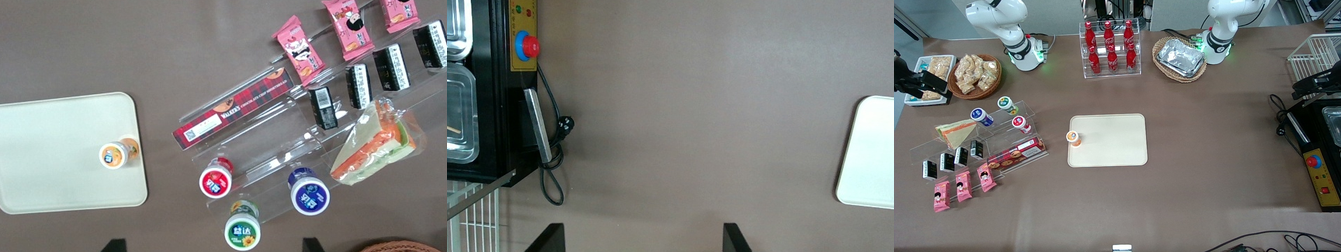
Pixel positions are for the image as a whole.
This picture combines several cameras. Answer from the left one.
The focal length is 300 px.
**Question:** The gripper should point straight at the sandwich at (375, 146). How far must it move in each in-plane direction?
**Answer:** right 20.3 centimetres, then up 0.9 centimetres

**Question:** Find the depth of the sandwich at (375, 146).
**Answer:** 41.5 centimetres

